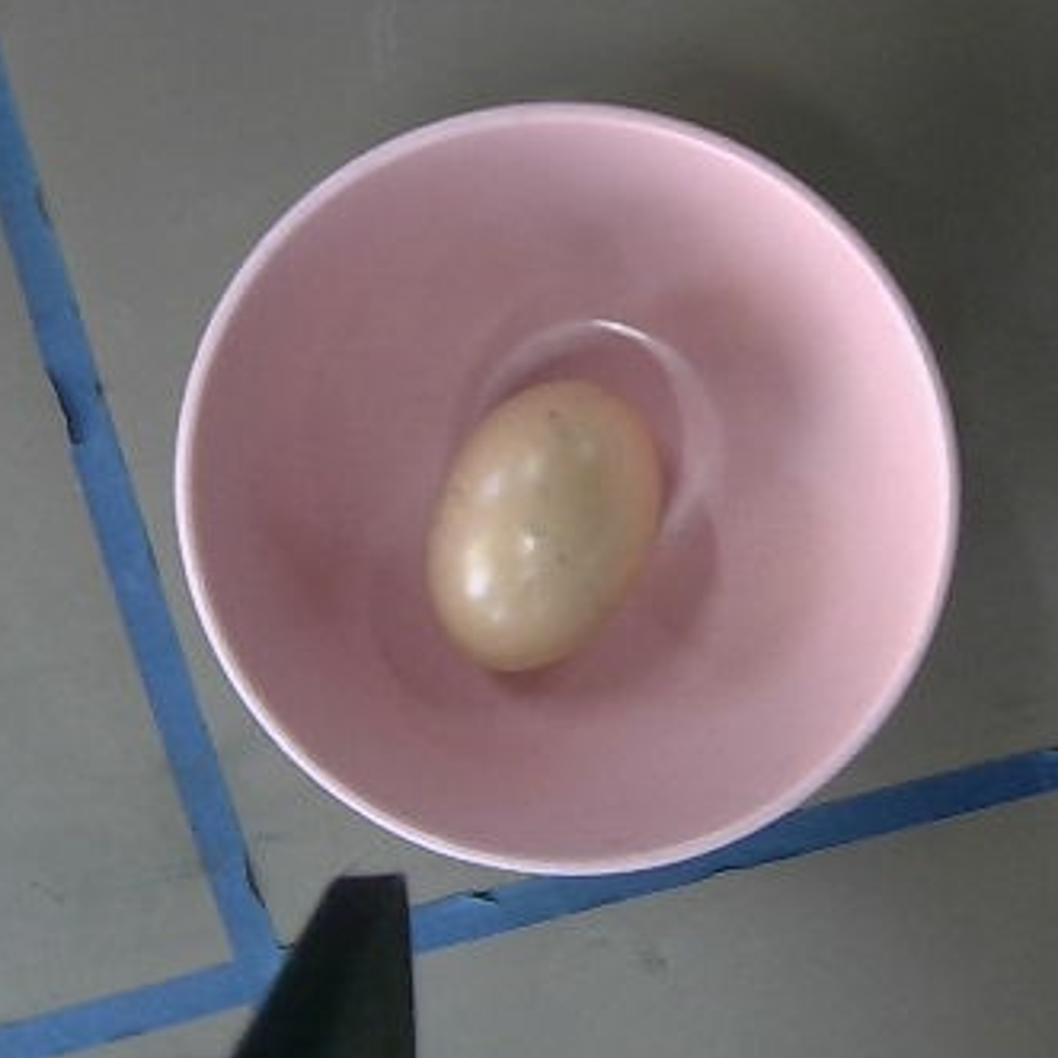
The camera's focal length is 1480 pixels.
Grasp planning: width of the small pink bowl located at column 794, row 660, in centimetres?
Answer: 13.4 centimetres
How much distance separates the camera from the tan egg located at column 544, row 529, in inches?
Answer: 10.9 inches
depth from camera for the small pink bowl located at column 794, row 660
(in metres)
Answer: 0.284 metres
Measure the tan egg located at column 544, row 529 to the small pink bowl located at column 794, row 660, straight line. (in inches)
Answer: 2.1 inches
